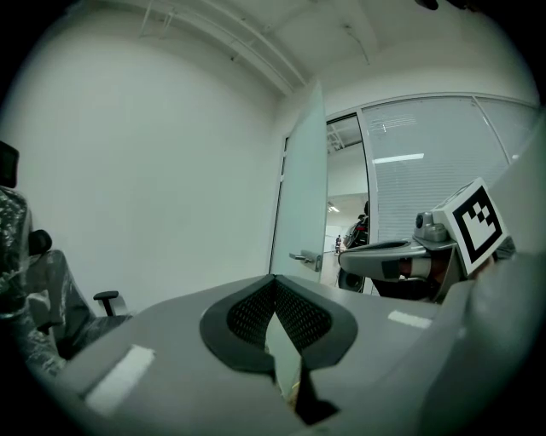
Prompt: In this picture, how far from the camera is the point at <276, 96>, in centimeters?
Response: Around 163.7 cm.

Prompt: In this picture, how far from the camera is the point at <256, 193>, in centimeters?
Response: Around 139.9 cm.

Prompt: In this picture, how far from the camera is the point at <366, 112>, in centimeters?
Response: Around 80.3 cm.

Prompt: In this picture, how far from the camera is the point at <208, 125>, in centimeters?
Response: Around 99.1 cm.

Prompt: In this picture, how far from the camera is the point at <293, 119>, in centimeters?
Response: Around 138.4 cm.

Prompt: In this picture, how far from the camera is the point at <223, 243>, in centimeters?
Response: Around 113.0 cm.

